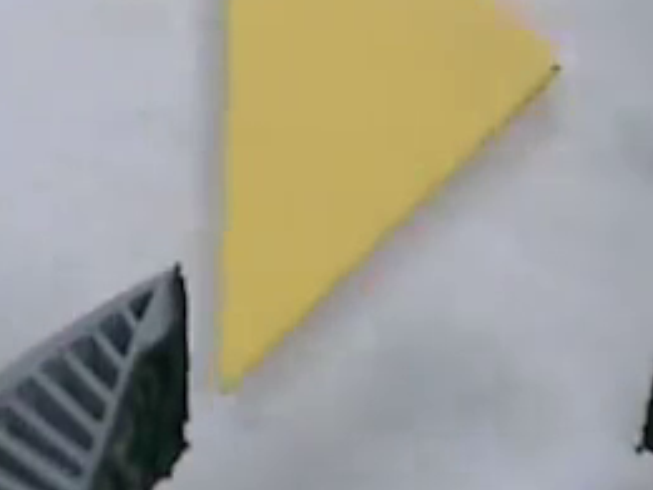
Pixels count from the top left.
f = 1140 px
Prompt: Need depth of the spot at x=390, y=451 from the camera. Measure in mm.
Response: 174 mm

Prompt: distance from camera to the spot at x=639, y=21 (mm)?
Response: 166 mm

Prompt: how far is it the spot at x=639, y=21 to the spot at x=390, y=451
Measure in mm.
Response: 72 mm

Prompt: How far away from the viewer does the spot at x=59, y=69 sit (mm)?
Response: 172 mm

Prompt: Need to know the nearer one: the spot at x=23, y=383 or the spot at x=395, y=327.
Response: the spot at x=23, y=383

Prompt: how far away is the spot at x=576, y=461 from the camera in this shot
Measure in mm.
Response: 173 mm

